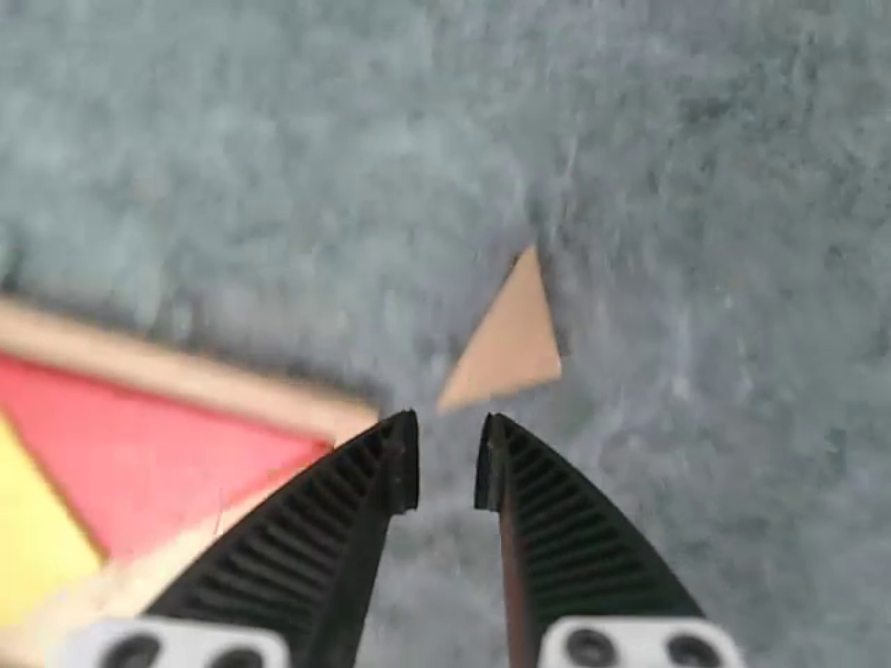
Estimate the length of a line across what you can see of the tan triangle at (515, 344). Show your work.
True size ≈ 2.5 cm
Edges: (480, 324), (560, 371)
Size in pixels = √((560 - 480)² + (371 - 324)²) = 93 px
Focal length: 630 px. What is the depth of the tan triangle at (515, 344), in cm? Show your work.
Distance from the camera = focal length × true size / size in pixels = 630 × 2.5 / 93 = 16.9 cm
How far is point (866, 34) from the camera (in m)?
0.156
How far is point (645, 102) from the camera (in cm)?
16.1
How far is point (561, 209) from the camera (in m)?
0.166
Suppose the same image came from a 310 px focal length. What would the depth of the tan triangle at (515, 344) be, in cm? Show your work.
Distance from the camera = focal length × true size / size in pixels = 310 × 2.5 / 93 = 8.3 cm
